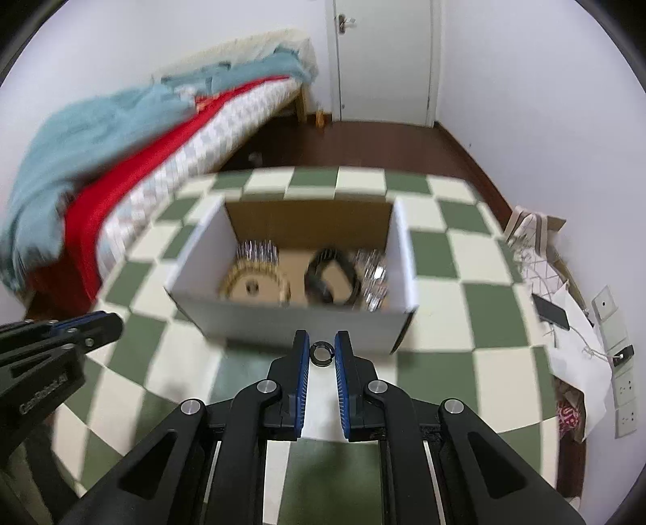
**Question:** The open white cardboard box seen at (282, 319) and the spot at (246, 185): which is further from the camera? Tell me briefly.
**Answer:** That's the spot at (246, 185).

**Question:** Between the round green-and-cream checkered table seen at (477, 355) and the spot at (202, 196), which is at greater depth? Tell me briefly.
**Answer:** The spot at (202, 196) is deeper.

**Question:** Tell me the depth offset from the spot at (199, 282) to the spot at (178, 194). Tell me briefly.
**Answer:** Roughly 0.193 meters farther from the camera.

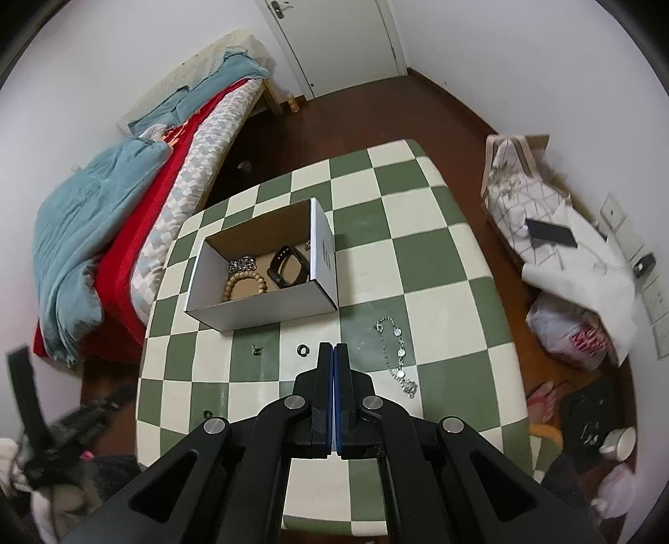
**Question:** The white cardboard box seen at (268, 299) and the small earring seen at (256, 349): which is further from the camera? Tell me briefly.
**Answer:** That's the small earring.

**Question:** Between the green-and-cream checked table seen at (439, 259) and the black watch seen at (288, 265), which is at greater depth? Tell me briefly.
**Answer:** The black watch is deeper.

**Question:** Tell me the depth offset from the spot at (274, 501) to the spot at (296, 107). Tell me briefly.
**Answer:** Roughly 1.719 meters farther from the camera.

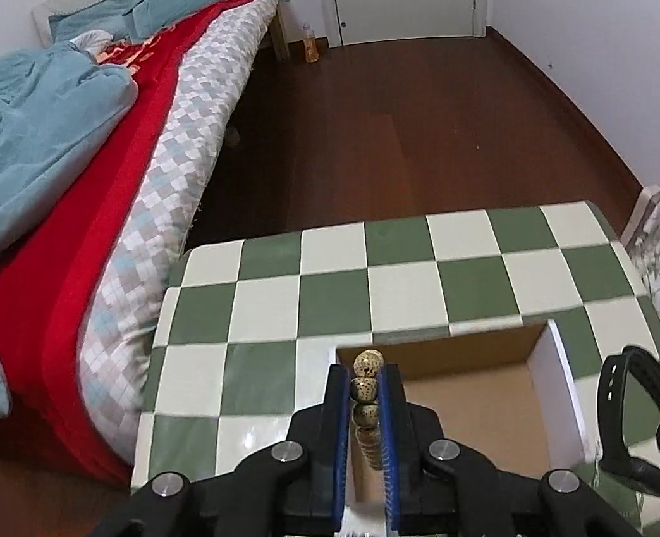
**Question:** The spot at (294, 153) and the checkered table seen at (421, 262): which is further from the camera? Tell me briefly.
**Answer:** That's the spot at (294, 153).

**Question:** Between the spot at (524, 2) and the spot at (611, 499), which is at greater depth? Tell me briefly.
**Answer:** The spot at (524, 2) is deeper.

**Question:** Tell me the depth offset from the open cardboard box seen at (485, 420) to the spot at (251, 245). Tell me briefly.
**Answer:** Roughly 0.173 meters farther from the camera.

